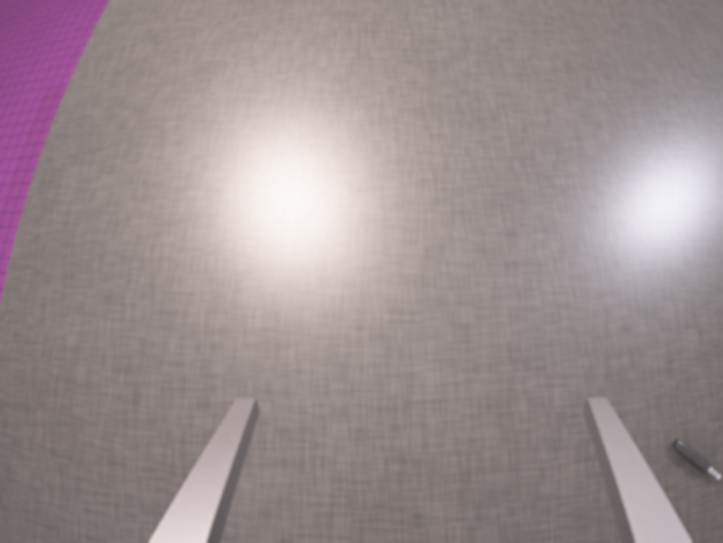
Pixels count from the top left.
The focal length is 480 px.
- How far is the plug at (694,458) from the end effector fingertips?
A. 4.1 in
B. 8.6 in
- B.
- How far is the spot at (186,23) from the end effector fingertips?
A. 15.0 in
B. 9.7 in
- A.
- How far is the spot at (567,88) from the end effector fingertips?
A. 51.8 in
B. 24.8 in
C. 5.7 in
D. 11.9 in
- D.
